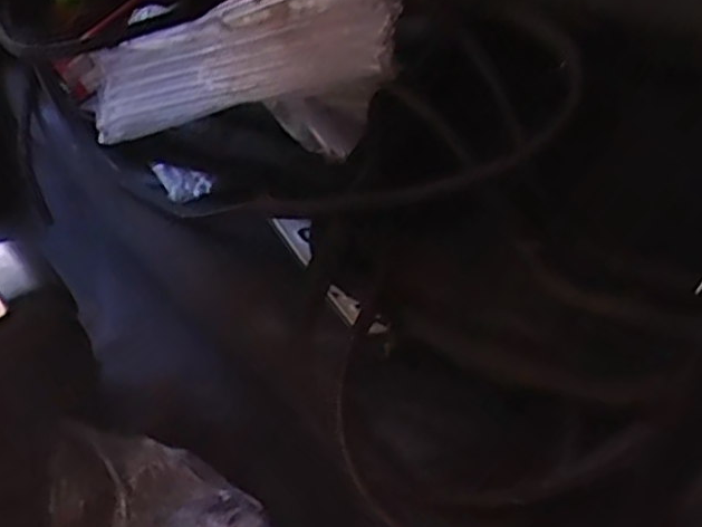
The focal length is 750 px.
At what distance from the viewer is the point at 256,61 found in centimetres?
93.3

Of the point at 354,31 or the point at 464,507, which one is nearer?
the point at 464,507

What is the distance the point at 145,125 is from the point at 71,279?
0.350 meters

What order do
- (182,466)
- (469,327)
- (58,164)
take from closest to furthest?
(469,327) < (182,466) < (58,164)

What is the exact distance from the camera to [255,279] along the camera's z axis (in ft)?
3.193

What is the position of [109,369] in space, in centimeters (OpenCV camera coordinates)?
(-34.7, 15.2, 108.0)

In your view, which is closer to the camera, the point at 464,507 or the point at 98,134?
the point at 464,507

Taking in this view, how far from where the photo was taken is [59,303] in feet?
2.647

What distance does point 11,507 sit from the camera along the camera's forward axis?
0.840 m

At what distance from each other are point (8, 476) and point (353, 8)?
647 mm

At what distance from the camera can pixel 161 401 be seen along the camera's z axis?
1.065 meters

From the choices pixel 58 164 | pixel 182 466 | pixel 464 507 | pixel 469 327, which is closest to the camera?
pixel 464 507

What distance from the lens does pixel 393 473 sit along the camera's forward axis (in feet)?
2.376

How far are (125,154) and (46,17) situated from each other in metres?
0.340

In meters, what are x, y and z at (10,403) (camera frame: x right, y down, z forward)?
(-0.365, 0.150, 0.804)

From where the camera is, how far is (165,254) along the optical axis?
105.5 centimetres

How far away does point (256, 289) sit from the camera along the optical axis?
975 mm

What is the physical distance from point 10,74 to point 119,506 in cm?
78.2

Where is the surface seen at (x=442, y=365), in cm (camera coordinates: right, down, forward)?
(9.4, 10.5, 76.8)

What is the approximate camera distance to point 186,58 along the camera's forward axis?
3.231 ft

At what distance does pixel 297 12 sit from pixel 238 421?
52.8 cm

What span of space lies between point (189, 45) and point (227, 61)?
2.60 inches

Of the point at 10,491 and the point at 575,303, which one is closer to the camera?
the point at 575,303
